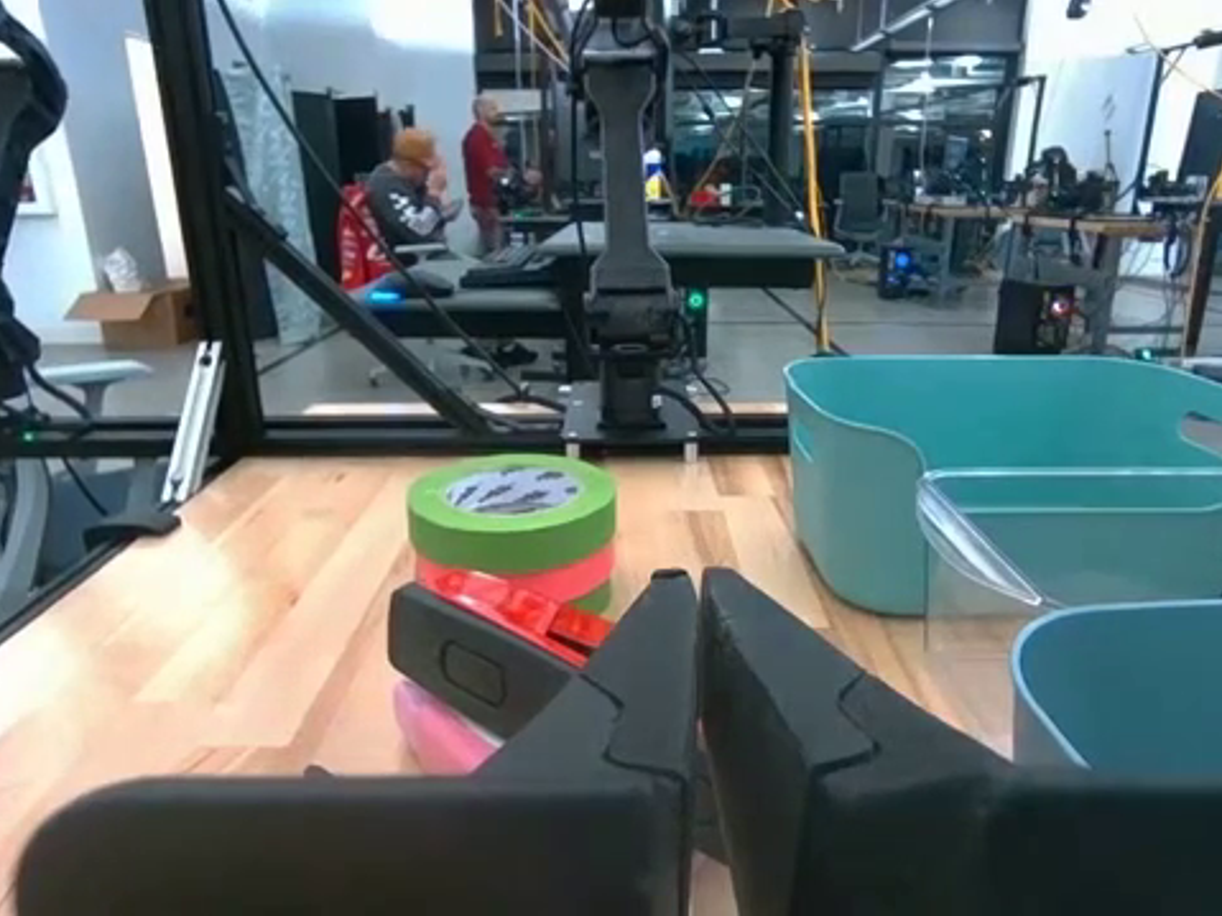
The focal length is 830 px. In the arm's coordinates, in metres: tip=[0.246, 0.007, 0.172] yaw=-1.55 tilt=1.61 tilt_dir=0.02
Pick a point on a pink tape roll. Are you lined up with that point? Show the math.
Pink tape roll: pixel (575, 580)
Spot straight below the gripper: below the picture
Error right in the picture ≈ -0.037 m
Error up in the picture ≈ 0.328 m
Picture right, in the arm's axes = (cos(yaw), sin(yaw)) = (cos(-1.55), sin(-1.55)) = (0.021, -1.000)
Picture up, in the arm's axes = (-sin(yaw), cos(yaw)) = (1.000, 0.021)
Move = error right × picture right + error up × picture up = -0.037 × (0.021, -1.000) + 0.328 × (1.000, 0.021) = (0.327, 0.044) m
Goal = tip + move = (0.246, 0.007) + (0.327, 0.044) = (0.573, 0.051) m
Distance to move = √(0.327² + 0.044²) = 0.330 m
Lined up (within 0.02 m)? 0.330 ≥ 0.02, so no
